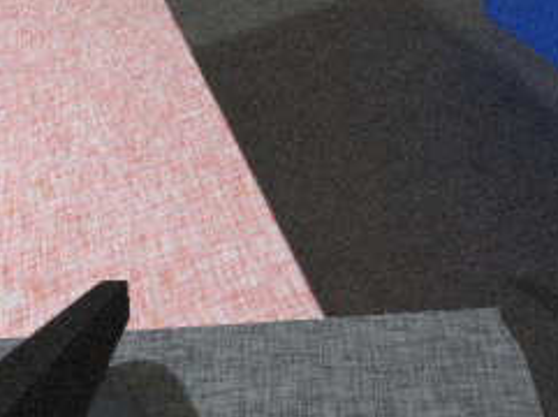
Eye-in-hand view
### From the camera, how far is pixel (262, 267) in inches? Roughly is fine. Number only.
17

### Check whether pixel (353, 77) lies at a greater depth than pixel (68, 22). Answer yes or no.
Yes

### If I'm looking through this camera, how far away is pixel (40, 184) in inches? Roughly is fine. Number only.
21

### Which is further into the scene, pixel (517, 61) or pixel (121, 52)?
pixel (517, 61)

### Estimate the camera's range to pixel (21, 98). Answer in inches. Roughly is fine. Number only.
25

